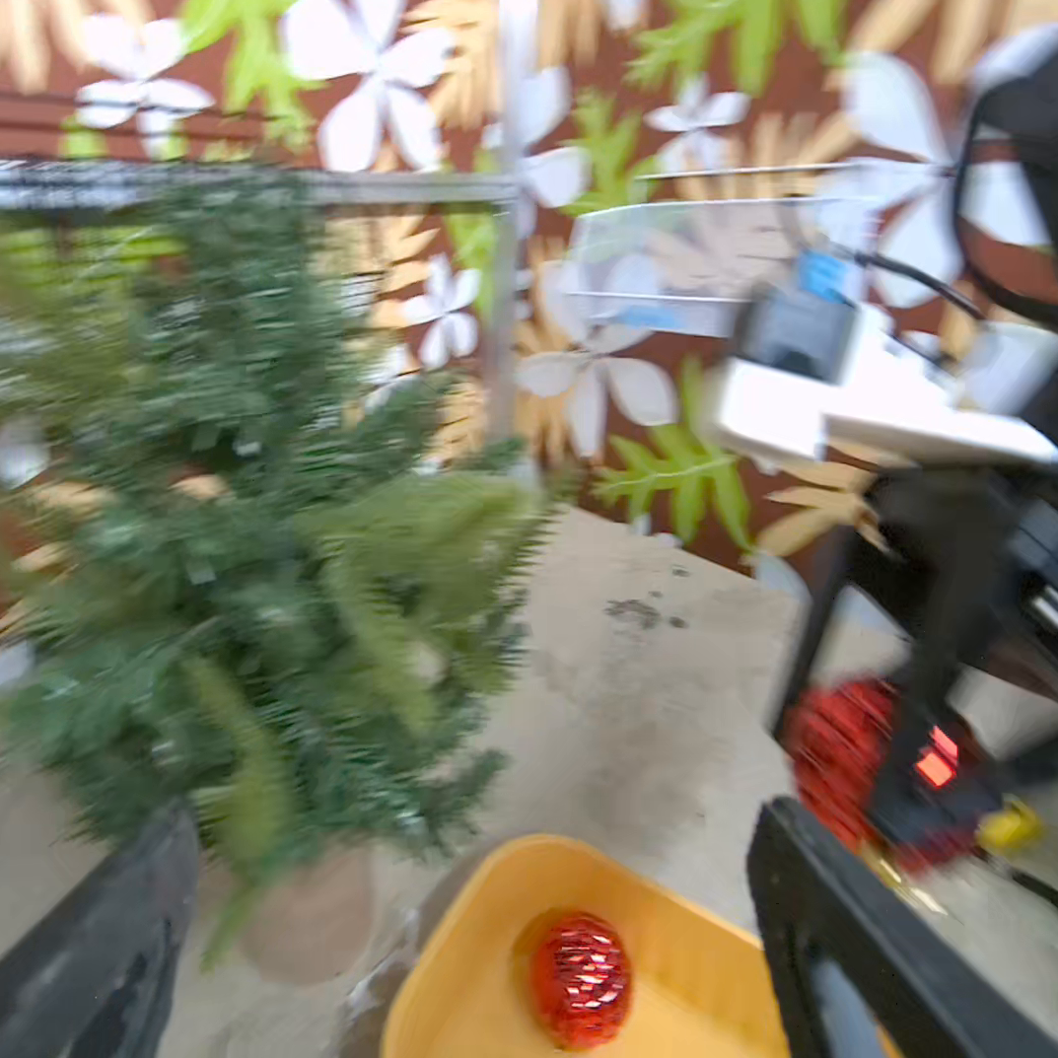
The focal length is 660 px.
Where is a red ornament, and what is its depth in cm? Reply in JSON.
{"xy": [578, 968], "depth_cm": 34.2}
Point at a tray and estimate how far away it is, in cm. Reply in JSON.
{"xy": [703, 1014], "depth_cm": 36.1}
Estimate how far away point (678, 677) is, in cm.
61.2
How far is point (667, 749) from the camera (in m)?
0.535
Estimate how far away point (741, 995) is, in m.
0.349
